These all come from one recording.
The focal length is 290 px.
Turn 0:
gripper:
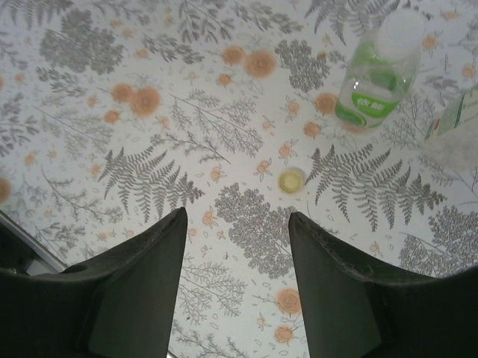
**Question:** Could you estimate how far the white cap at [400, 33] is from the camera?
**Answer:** 21.8 cm

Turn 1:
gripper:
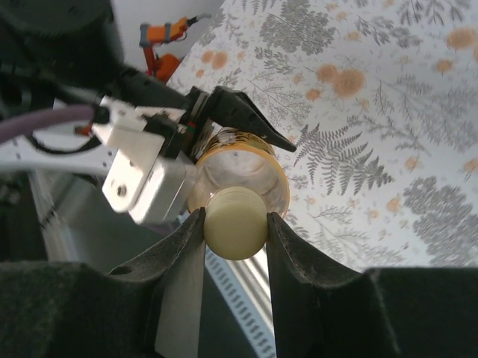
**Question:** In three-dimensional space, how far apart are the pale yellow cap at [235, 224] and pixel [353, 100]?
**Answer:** 37.5 cm

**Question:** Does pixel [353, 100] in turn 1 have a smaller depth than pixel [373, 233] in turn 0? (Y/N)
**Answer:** N

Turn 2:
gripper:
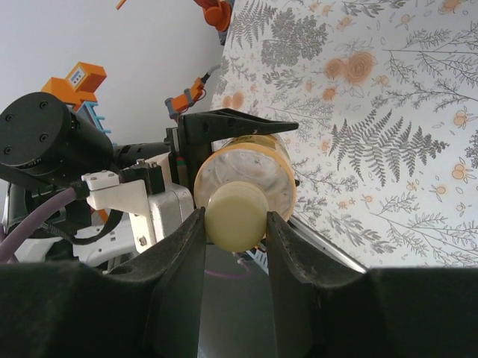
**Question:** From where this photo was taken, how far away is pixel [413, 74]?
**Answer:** 36.2 cm

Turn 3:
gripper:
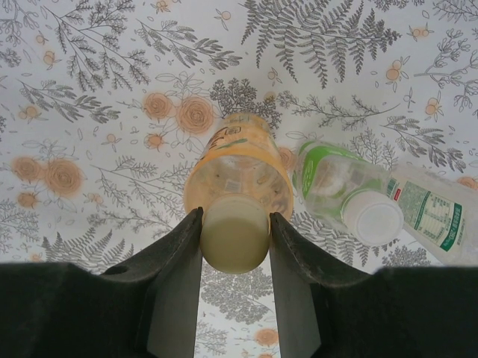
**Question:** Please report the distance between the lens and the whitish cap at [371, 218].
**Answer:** 17.8 cm

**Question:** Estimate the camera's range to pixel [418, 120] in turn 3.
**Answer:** 31.6 cm

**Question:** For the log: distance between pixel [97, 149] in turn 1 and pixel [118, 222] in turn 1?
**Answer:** 32.1 cm

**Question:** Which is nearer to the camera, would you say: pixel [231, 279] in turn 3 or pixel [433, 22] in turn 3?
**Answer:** pixel [433, 22] in turn 3

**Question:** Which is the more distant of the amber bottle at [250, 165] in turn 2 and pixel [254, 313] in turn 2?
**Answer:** pixel [254, 313] in turn 2

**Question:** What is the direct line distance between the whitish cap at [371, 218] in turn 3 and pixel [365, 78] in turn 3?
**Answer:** 18.8 cm

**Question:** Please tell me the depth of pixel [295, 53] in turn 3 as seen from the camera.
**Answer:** 29.9 cm

